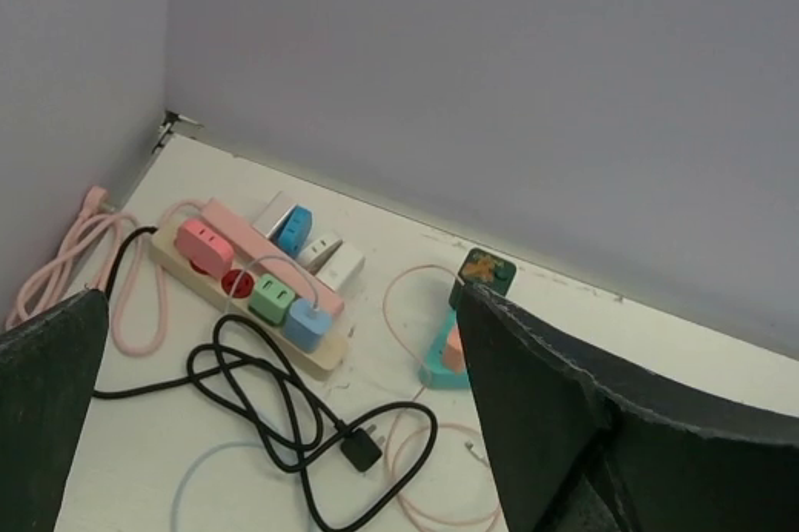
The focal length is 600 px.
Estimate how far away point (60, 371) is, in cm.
11.8
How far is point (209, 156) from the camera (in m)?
0.81
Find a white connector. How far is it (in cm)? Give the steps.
Location: (323, 248)
Edges: (304, 266), (336, 234)
Size in pixels = √((336 − 304)² + (266 − 234)²) = 45 px
True size ≈ 5.2 cm
Distance = focal length × true size ÷ size in pixels = 600 × 5.2 ÷ 45 = 69.3 cm
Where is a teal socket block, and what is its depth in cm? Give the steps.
Location: (271, 299)
Edges: (261, 317), (280, 283)
Size in pixels = √((280 − 261)² + (317 − 283)²) = 39 px
True size ≈ 4.2 cm
Distance = focal length × true size ÷ size in pixels = 600 × 4.2 ÷ 39 = 64.6 cm
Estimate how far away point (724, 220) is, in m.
0.71
